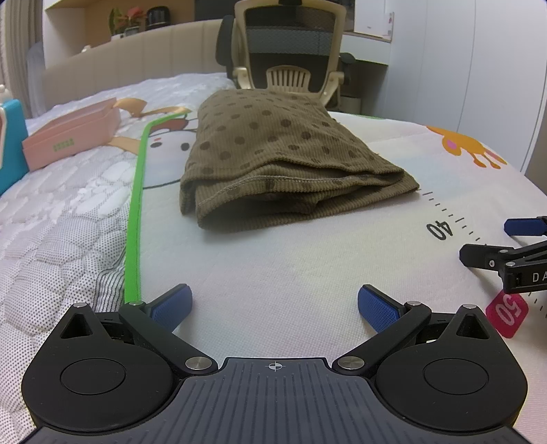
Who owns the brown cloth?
The photo doesn't show who owns it, so I can't tell.

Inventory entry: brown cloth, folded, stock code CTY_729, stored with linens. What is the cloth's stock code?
CTY_729

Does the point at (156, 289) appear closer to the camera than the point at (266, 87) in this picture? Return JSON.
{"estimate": true}

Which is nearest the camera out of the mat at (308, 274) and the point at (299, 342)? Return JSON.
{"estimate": "point at (299, 342)"}

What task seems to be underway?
Handling or folding a cloth

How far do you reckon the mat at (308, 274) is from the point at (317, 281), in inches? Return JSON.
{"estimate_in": 0.3}

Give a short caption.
A bunched brown cloth lies on a white printed surface in front of a black gripper with blue tips.

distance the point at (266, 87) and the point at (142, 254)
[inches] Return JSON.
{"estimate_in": 44.4}

